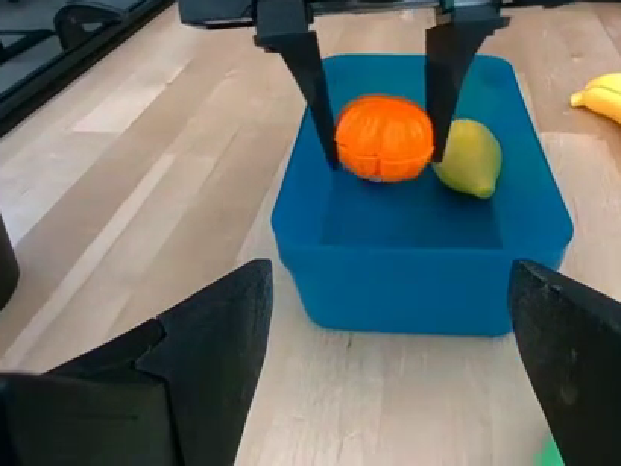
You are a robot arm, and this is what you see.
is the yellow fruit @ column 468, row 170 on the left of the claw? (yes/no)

No

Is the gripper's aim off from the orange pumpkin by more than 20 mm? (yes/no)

No

